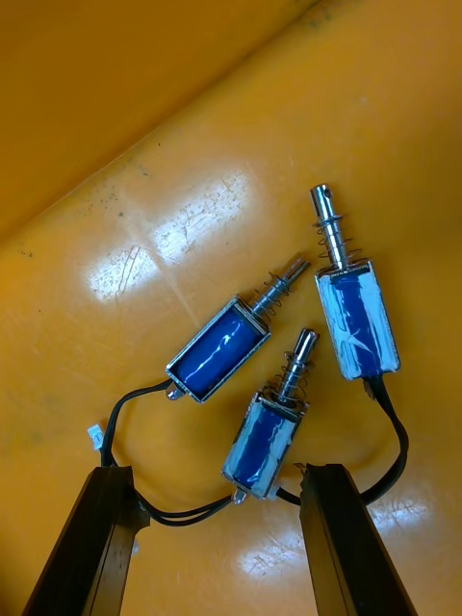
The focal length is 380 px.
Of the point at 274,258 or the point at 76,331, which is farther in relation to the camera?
the point at 76,331

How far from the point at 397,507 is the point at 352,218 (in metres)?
0.093

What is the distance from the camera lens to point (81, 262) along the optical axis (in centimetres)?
12.9

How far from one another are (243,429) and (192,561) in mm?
70

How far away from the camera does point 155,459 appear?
0.451ft

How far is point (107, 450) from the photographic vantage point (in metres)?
0.138

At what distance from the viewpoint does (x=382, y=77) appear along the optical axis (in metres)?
0.099

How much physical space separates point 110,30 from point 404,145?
77 millimetres

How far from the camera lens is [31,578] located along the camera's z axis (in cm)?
16.3

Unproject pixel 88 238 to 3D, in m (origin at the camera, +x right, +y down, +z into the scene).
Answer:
(-0.045, -0.020, 0.127)

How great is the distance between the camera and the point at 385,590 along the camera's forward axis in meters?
0.065

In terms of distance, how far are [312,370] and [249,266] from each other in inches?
1.49

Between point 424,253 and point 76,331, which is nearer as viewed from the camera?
point 424,253

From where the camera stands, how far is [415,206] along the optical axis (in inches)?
4.06

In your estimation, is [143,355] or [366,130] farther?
[143,355]

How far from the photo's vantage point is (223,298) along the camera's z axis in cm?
12.0

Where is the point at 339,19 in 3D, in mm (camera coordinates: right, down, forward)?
(31, -74, 99)

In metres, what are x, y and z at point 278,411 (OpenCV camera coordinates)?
(0.016, 0.033, 0.109)

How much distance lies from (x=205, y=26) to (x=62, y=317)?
100mm

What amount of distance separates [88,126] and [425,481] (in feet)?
0.468

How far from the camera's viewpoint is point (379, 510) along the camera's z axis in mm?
122
